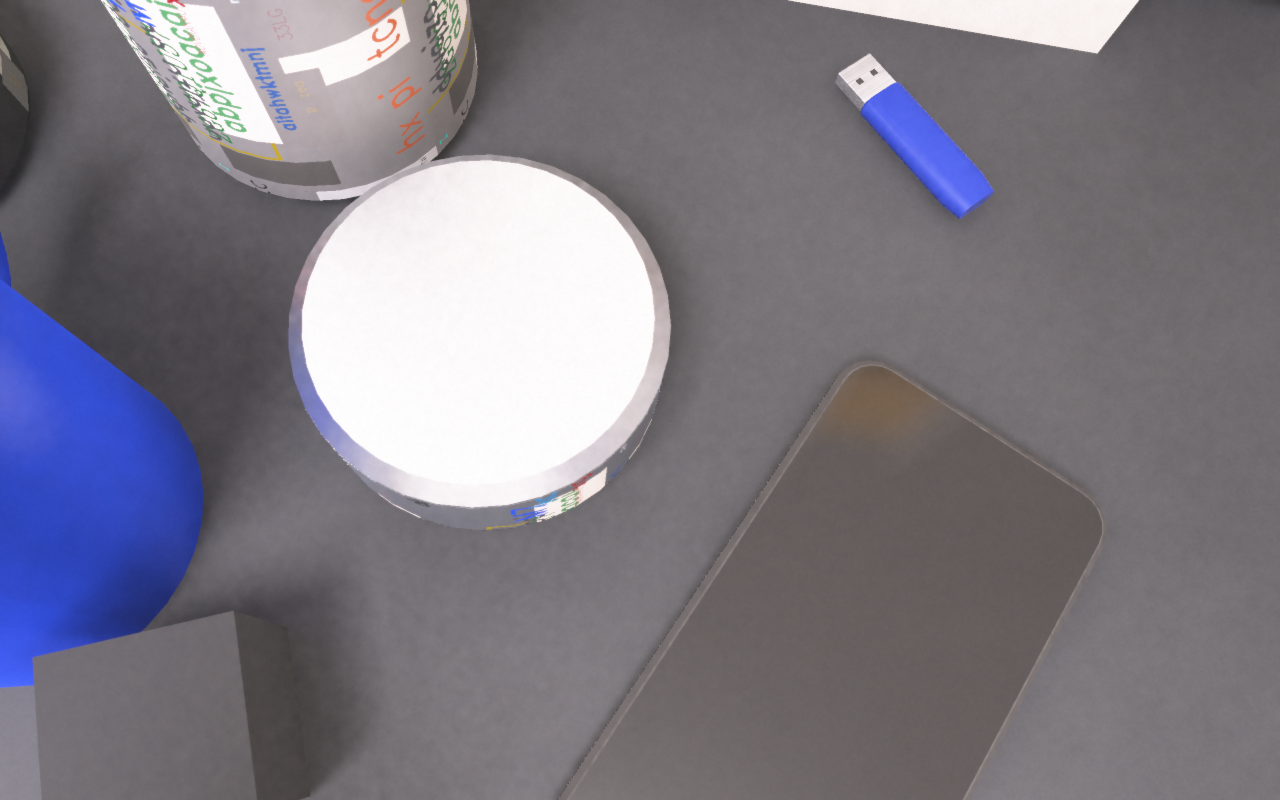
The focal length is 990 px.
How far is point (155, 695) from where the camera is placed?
188 mm

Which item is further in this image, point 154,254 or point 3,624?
point 154,254

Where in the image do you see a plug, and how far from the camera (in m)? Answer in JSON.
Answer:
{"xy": [915, 137], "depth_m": 0.271}

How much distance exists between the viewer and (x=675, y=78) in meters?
0.281

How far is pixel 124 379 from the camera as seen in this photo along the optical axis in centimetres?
21.5

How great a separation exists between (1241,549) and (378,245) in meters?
0.223

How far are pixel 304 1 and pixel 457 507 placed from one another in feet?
0.343

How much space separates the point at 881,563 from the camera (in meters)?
0.234

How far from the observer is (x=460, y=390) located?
213mm

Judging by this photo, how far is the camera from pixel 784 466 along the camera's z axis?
24.0 centimetres

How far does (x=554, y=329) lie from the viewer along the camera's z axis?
0.717 ft

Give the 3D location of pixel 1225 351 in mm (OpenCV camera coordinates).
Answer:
(157, -13, 266)

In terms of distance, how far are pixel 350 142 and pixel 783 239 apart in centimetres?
11.4

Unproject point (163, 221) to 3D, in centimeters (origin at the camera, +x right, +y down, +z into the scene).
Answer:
(-12.4, -4.7, 25.9)

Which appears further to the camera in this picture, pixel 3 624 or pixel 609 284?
pixel 609 284

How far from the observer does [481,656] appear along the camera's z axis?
0.230m

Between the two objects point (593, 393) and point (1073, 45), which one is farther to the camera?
point (1073, 45)

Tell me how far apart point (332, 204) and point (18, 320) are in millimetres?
107
